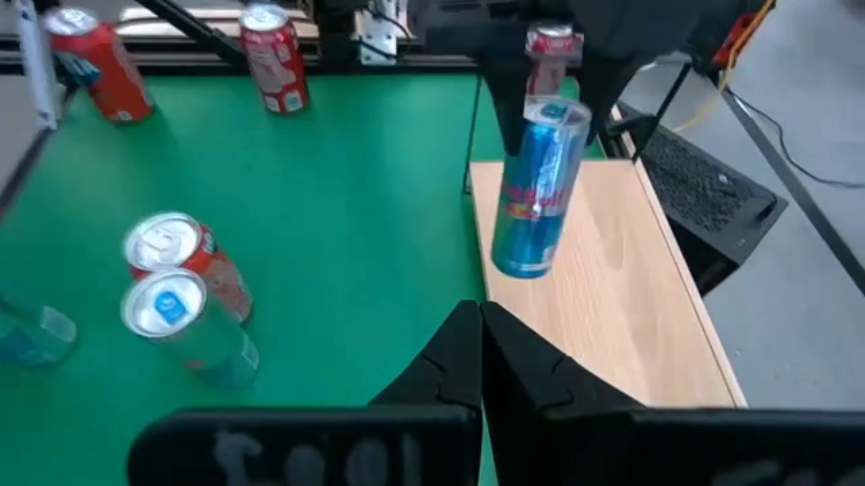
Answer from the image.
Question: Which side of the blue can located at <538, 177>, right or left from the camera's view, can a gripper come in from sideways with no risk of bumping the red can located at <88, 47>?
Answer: Right.

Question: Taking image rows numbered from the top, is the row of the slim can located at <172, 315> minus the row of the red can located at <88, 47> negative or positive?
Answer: Positive.

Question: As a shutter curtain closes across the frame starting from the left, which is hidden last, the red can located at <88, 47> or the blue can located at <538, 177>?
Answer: The blue can.

